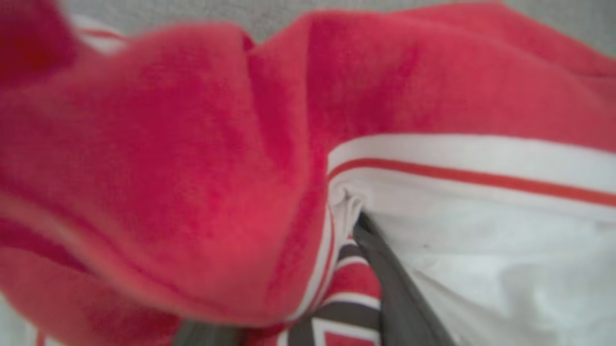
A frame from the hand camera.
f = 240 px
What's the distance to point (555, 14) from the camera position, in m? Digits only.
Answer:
0.114
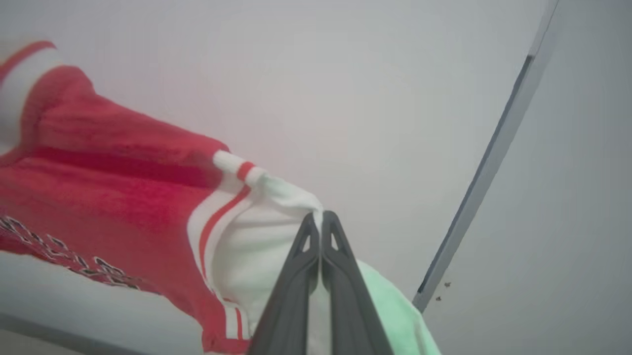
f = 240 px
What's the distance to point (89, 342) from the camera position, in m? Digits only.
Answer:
0.447
